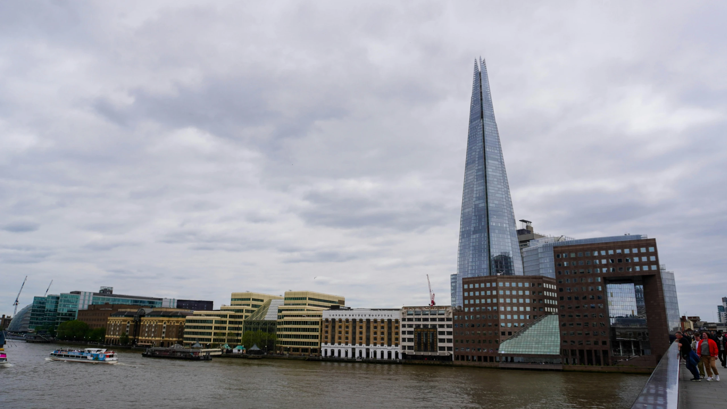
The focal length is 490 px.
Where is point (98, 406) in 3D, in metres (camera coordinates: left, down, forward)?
(32.95, 25.12, 60.59)

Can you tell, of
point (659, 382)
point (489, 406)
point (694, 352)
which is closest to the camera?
point (659, 382)

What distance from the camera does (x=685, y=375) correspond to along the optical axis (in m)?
27.7

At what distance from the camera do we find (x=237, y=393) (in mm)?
75938

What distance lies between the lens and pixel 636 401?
1116 cm

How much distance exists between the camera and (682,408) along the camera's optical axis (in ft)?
53.3

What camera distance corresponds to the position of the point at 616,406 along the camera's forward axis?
214 feet

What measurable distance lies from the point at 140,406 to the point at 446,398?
42573mm

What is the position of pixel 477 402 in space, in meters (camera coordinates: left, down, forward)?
(-16.29, 28.26, 69.62)

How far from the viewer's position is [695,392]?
66.0 feet

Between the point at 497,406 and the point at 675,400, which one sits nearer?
the point at 675,400

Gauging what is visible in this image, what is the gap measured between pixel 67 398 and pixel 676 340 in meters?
71.7

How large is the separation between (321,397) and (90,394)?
33477mm

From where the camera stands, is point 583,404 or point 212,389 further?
point 212,389

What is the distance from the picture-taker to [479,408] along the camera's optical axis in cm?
6338

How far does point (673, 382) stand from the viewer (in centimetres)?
1398

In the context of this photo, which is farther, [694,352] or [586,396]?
[586,396]

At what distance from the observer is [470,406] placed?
6506cm

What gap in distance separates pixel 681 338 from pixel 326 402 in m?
51.3

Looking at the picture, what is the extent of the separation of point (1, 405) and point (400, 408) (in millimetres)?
48510

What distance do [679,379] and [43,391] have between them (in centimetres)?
8033

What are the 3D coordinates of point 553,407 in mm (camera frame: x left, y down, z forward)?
(-25413, 27063, 65000)

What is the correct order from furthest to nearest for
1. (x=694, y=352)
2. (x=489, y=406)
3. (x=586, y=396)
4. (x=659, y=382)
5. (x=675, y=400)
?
(x=586, y=396) → (x=489, y=406) → (x=694, y=352) → (x=659, y=382) → (x=675, y=400)
